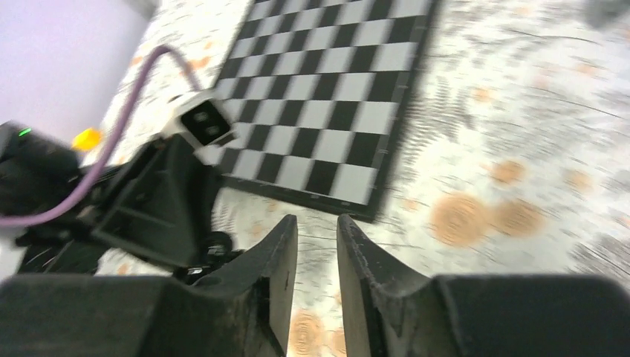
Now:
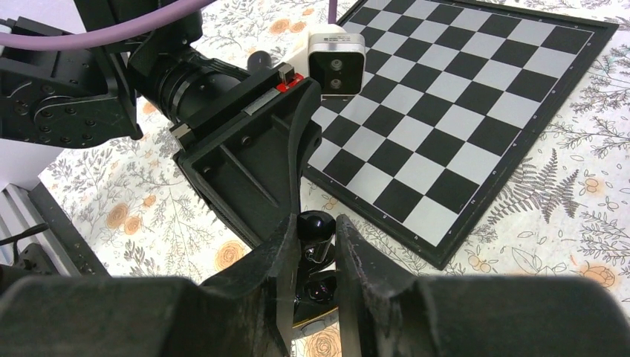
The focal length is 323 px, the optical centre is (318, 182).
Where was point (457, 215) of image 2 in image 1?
[373, 168]
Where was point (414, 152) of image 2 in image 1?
[321, 129]
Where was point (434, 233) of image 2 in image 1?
[358, 193]
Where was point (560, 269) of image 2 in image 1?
[478, 180]
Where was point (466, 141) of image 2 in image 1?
[361, 101]
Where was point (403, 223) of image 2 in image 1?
[329, 195]
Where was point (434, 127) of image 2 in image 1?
[331, 100]
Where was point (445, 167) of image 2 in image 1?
[351, 131]
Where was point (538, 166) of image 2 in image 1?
[430, 96]
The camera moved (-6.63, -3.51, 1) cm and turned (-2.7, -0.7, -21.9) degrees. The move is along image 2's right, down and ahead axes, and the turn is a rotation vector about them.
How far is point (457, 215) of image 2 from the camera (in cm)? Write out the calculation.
Match in image 1: (373, 168)
Lens distortion: small
Corrected for the turn = (373, 168) rotated by (2.7, 0.7, 21.9) degrees = (381, 175)
Parallax in x = 381 − 457 = -76 px
Pixels from centre = 381 − 318 = 63 px
Depth = (focal length × move right − pixels from centre × move ahead) ÷ parallax = (323 × (-6.63) − 63 × 1) ÷ (-76) = (-2141.49 − 63) ÷ (-76) = -2204.49 ÷ (-76) = 29.0 cm
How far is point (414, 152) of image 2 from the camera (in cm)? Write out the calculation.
Match in image 1: (321, 129)
Lens distortion: small
Corrected for the turn = (321, 129) rotated by (2.7, 0.7, 21.9) degrees = (348, 119)
Parallax in x = 348 − 414 = -66 px
Pixels from centre = 348 − 318 = 30 px
Depth = (focal length × move right − pixels from centre × move ahead) ÷ parallax = (323 × (-6.63) − 30 × 1) ÷ (-66) = (-2141.49 − 30) ÷ (-66) = -2171.49 ÷ (-66) = 32.9 cm
